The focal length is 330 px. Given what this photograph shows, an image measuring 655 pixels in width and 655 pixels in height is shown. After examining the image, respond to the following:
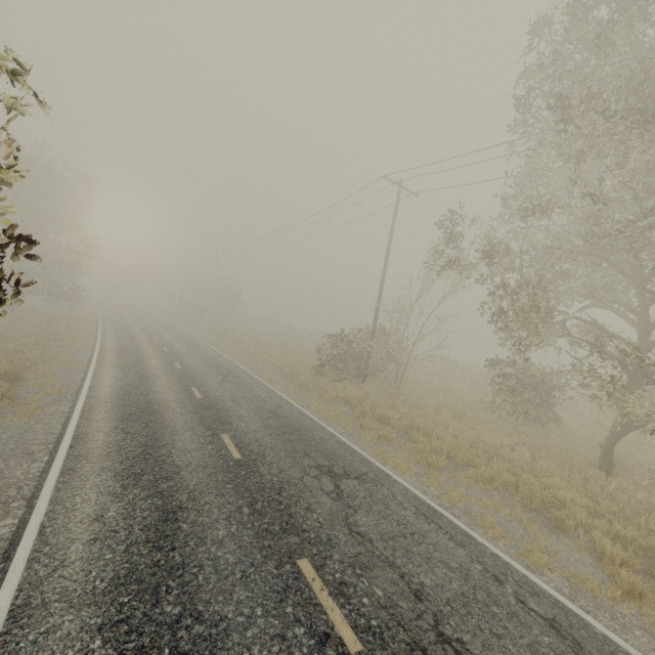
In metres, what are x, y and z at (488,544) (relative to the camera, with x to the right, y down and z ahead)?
(3.10, 4.18, 6.30)

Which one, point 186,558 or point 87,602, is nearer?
point 87,602

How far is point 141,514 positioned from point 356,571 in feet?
12.5

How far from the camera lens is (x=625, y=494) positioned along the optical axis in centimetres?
849

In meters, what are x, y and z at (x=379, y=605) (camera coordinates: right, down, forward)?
(0.71, 3.83, 4.52)

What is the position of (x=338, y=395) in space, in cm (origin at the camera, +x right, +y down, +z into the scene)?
(52, 331, 1594)

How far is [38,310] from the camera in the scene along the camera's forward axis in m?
31.7

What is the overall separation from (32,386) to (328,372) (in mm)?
13358

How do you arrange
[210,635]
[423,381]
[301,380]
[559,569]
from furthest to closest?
[423,381], [301,380], [559,569], [210,635]

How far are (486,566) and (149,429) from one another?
8.55 meters

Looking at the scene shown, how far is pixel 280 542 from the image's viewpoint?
5.43 meters

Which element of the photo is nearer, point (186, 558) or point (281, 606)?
point (281, 606)

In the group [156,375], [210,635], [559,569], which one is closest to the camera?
[210,635]

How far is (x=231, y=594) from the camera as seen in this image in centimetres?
439

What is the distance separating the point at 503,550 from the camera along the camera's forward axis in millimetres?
6375

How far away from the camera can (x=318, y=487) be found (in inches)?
287

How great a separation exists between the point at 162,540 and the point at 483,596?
16.5 feet

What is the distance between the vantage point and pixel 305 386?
16.8 metres

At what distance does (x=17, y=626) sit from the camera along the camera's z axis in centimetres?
374

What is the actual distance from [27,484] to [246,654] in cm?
574

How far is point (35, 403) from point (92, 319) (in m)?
26.1

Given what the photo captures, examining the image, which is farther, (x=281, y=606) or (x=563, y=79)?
(x=563, y=79)
